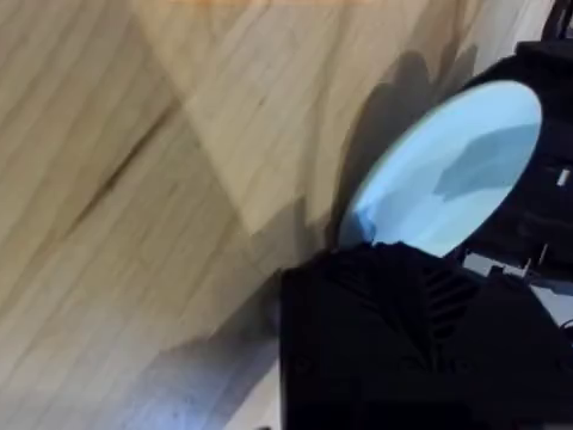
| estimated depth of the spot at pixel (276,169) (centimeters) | 13.3 |
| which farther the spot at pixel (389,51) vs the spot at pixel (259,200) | spot at pixel (389,51) |
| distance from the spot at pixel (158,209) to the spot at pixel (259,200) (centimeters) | 4.0 |
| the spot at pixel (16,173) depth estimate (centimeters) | 6.9 |
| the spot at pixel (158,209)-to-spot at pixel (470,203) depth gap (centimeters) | 11.2 |
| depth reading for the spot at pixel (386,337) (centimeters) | 13.5 |
